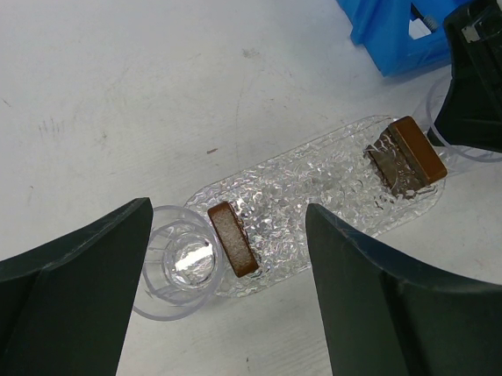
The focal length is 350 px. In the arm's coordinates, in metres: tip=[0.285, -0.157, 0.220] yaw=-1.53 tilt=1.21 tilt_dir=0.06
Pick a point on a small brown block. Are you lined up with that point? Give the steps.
Small brown block: pixel (227, 226)
Going straight down, the gripper lands at: (239, 243)
Offset right in the picture ≈ -0.009 m
Offset up in the picture ≈ 0.013 m
Picture right, in the arm's axes = (cos(yaw), sin(yaw)) = (cos(-1.53), sin(-1.53)) = (0.041, -0.999)
Picture up, in the arm's axes = (-sin(yaw), cos(yaw)) = (0.999, 0.041)
Move = offset right × picture right + offset up × picture up = -0.009 × (0.041, -0.999) + 0.013 × (0.999, 0.041) = (0.013, 0.010) m
Goal = tip + move = (0.285, -0.157) + (0.013, 0.010) = (0.298, -0.147) m
Distance to move = √(0.013² + 0.010²) = 0.016 m
Lined up (within 0.02 m)? 0.016 < 0.02, so yes
